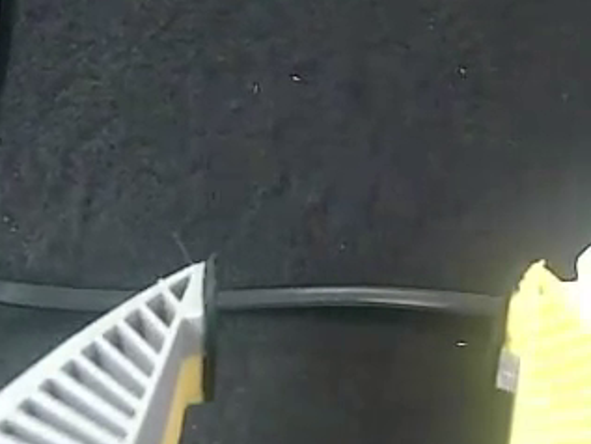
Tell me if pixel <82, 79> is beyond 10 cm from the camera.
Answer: Yes.
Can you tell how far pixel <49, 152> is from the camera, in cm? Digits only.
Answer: 20.0
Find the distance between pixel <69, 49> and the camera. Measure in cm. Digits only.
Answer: 21.0
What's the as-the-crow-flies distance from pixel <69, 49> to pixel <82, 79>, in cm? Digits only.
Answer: 1.0
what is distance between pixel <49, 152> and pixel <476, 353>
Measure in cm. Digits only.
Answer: 10.8
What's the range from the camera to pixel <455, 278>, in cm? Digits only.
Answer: 19.2
